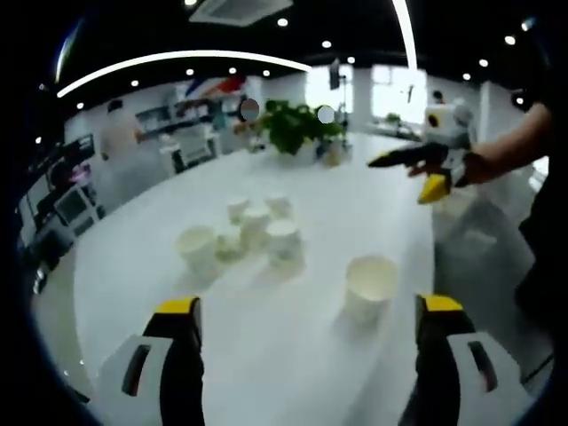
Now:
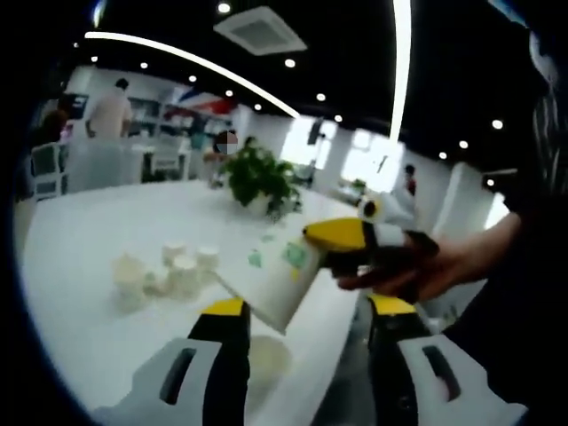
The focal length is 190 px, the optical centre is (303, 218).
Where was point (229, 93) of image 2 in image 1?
[233, 70]
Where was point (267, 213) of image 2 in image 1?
[317, 157]
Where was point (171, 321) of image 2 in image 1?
[254, 278]
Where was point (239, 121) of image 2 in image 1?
[252, 91]
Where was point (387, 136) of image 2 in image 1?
[405, 65]
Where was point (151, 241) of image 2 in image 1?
[210, 213]
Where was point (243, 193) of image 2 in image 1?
[288, 144]
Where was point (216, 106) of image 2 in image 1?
[225, 86]
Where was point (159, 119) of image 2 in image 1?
[173, 119]
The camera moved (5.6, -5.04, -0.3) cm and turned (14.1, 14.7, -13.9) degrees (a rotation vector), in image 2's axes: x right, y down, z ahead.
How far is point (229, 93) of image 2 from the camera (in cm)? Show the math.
Match in image 1: (233, 70)
Lens distortion: too large to triangulate
Estimated depth ≈ 471.2 cm
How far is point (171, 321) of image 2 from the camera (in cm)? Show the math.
Match in image 1: (254, 278)
Lens distortion: too large to triangulate
Estimated depth ≈ 24.7 cm
